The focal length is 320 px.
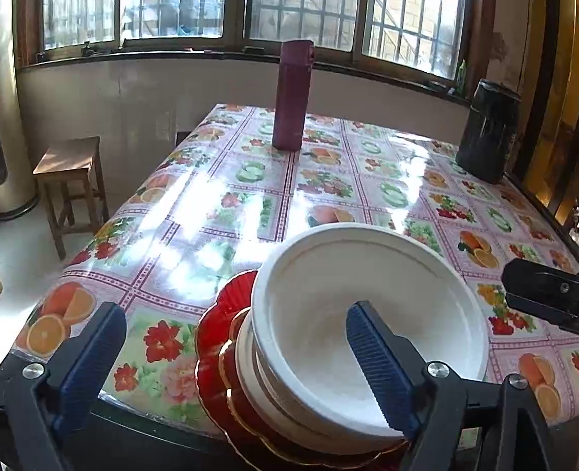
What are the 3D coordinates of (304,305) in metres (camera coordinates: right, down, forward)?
(0.011, 0.046, 0.206)

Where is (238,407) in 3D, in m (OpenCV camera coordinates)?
(-0.027, 0.105, 0.171)

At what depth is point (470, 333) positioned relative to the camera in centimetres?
17.2

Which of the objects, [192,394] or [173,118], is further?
[173,118]

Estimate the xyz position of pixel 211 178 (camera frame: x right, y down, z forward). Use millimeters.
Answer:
(-118, -88, 468)

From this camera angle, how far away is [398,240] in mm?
223

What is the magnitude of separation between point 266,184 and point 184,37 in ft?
4.409

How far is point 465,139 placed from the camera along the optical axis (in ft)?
2.364

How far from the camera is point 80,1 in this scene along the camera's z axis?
114.4cm

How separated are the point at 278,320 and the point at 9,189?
6.383 ft

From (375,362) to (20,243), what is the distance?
1798 millimetres

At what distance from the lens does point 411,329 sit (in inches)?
8.36

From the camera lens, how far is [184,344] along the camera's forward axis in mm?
234

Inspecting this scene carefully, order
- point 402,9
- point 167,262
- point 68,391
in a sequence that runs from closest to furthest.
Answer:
1. point 68,391
2. point 167,262
3. point 402,9

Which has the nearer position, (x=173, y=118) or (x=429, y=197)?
(x=429, y=197)

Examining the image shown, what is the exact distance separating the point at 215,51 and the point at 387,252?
150.1 cm

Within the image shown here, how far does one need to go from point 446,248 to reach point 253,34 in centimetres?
149.7

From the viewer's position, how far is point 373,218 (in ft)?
1.482

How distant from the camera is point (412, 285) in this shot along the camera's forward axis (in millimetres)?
219

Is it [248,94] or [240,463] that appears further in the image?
[248,94]

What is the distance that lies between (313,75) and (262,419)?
143.6cm

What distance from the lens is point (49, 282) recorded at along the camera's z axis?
1.082 meters

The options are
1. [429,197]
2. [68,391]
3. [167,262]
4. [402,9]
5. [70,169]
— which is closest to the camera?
[68,391]
